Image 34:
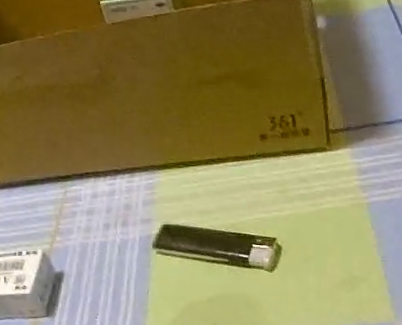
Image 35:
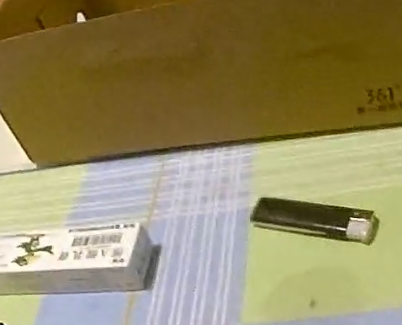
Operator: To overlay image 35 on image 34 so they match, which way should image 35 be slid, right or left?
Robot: Left.
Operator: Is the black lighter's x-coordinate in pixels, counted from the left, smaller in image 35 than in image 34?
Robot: No.
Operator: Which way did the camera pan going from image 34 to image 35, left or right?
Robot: Left.
